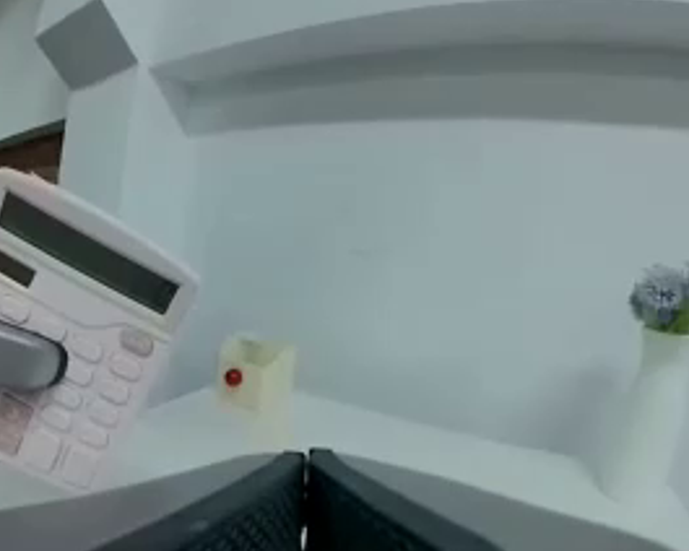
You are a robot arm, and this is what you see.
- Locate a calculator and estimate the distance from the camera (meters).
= (x=68, y=320), 0.17 m
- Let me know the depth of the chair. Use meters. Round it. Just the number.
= not visible
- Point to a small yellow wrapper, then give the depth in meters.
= small yellow wrapper not visible
